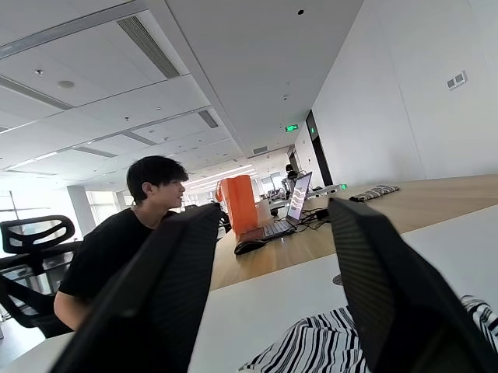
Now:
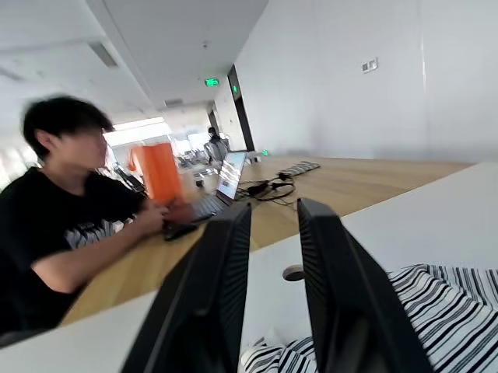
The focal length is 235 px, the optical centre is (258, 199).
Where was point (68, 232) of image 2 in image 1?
hidden
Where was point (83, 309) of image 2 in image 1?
hidden
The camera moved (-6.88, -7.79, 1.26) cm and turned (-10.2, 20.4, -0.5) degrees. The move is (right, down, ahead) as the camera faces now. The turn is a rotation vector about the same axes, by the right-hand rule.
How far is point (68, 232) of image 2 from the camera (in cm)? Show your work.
Match in image 1: hidden, so can't triangulate
Depth: about 66.5 cm
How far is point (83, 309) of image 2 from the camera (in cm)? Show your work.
Match in image 1: hidden, so can't triangulate
Depth: about 47.5 cm
